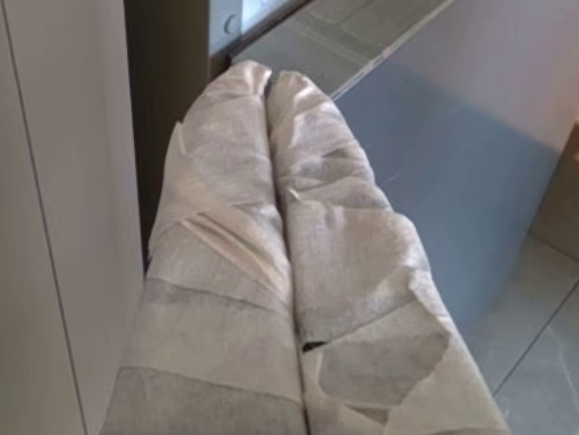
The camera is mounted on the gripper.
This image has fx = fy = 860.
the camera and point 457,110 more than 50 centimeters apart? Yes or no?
yes
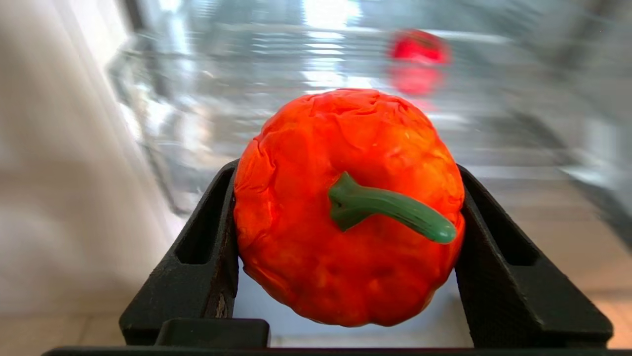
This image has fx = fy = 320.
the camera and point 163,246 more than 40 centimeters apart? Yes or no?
yes
